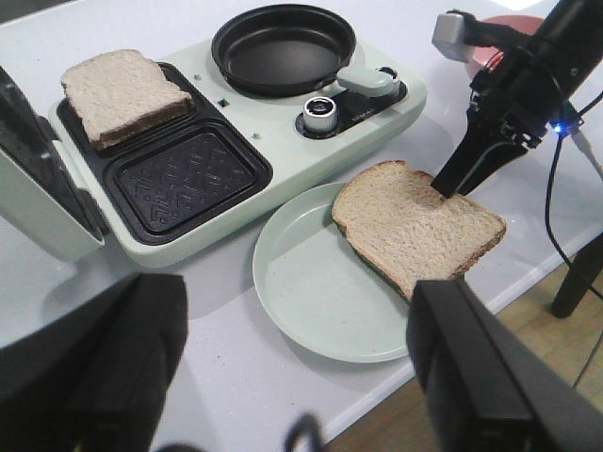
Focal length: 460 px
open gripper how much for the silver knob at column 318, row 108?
3.3 cm
